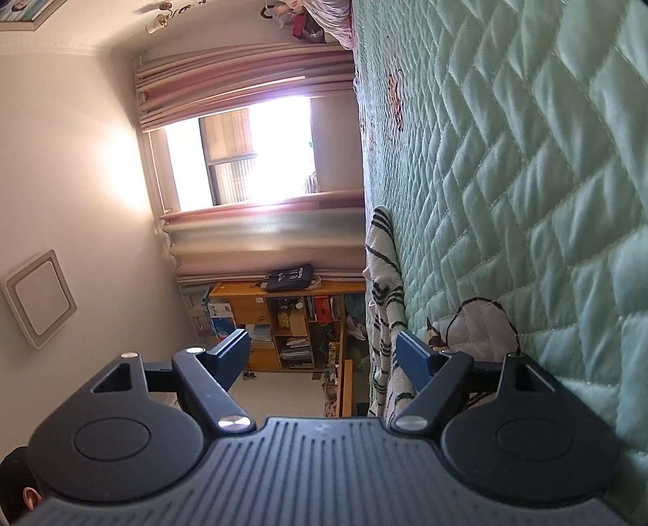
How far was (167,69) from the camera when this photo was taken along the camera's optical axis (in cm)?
207.2

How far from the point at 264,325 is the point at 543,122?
112.41 inches

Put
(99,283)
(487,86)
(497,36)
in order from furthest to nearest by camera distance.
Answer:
1. (99,283)
2. (487,86)
3. (497,36)

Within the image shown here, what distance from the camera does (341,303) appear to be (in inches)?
102.04

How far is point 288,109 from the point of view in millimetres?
2475

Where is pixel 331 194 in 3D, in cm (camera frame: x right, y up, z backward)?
(5.4, 56.2, -246.5)

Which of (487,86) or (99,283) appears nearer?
(487,86)

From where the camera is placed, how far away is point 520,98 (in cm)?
7.0

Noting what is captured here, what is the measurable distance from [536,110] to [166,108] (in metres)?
2.950

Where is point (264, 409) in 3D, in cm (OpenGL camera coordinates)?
(-56.1, -137.7, -255.4)

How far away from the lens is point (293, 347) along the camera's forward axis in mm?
2857

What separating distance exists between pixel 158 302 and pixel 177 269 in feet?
1.446

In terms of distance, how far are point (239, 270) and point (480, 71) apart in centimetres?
288.4

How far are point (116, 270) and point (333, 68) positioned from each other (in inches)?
94.65

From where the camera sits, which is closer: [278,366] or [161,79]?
[161,79]

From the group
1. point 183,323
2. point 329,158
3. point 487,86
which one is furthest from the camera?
point 183,323

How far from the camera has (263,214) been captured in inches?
103.41

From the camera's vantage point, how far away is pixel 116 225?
210.3 cm

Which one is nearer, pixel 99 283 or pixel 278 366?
pixel 99 283

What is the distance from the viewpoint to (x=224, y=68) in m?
2.044

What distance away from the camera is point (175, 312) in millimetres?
2954

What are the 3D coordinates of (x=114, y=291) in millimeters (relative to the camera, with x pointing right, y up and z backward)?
(-1730, -239, -2035)

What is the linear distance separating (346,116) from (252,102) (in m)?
0.794
